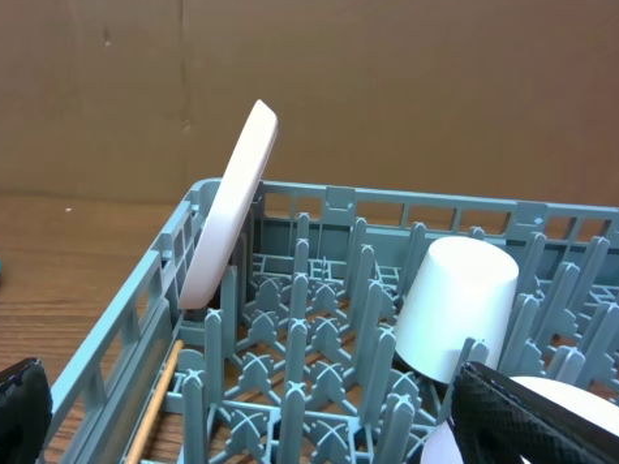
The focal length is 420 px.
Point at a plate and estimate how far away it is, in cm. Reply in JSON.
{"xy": [226, 202], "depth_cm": 27.0}
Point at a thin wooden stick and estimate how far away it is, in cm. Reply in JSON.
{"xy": [155, 399], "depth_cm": 28.5}
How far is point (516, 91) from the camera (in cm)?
54.1
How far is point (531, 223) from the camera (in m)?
0.420
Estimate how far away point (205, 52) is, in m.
0.546
